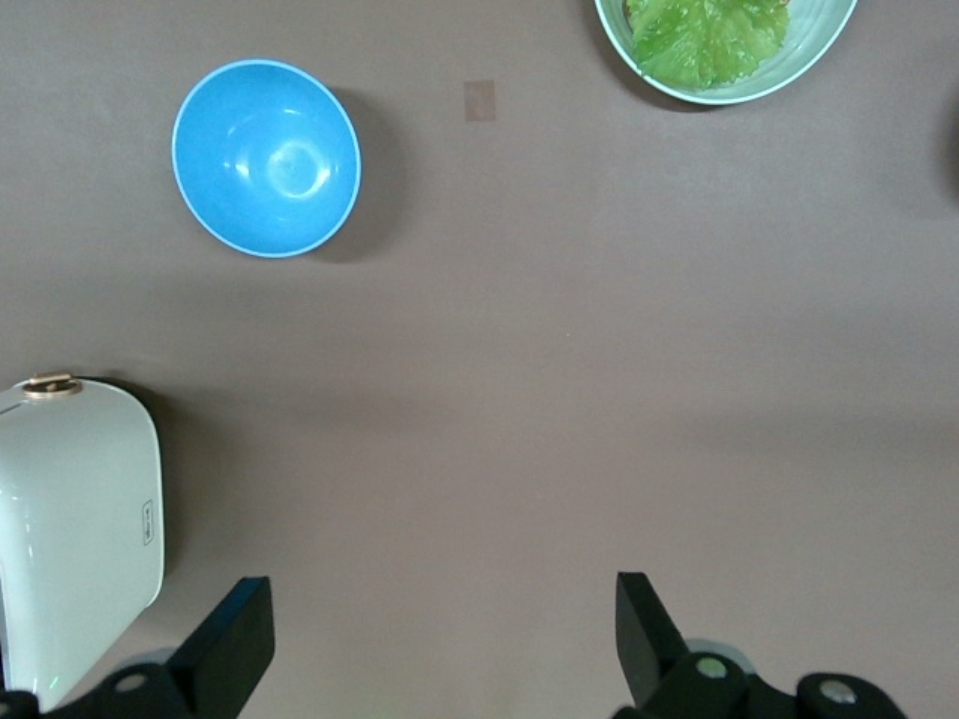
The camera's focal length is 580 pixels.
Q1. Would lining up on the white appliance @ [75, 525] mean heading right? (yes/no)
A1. no

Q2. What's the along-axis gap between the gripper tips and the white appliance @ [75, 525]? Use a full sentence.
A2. The along-axis distance from the fingertips to the white appliance @ [75, 525] works out to 24.3 centimetres.

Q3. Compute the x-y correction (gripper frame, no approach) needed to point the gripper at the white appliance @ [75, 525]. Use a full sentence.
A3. The alignment correction needed for the white appliance @ [75, 525] in gripper coordinates is 28.3 centimetres left and 7.4 centimetres down.

